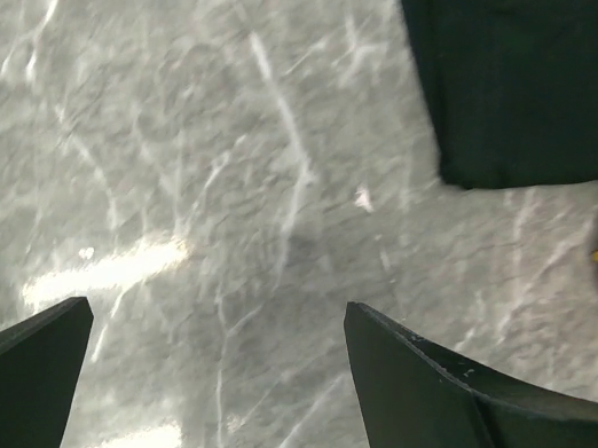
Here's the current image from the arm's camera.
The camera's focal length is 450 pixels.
Question: In this wrist-cam shot, is the black cloth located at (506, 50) on the left or the right side of the fingers?
Answer: Right.

Question: How much further along its pointing direction must the tool tip go to reach the level of the black cloth?
Answer: 0.187m.

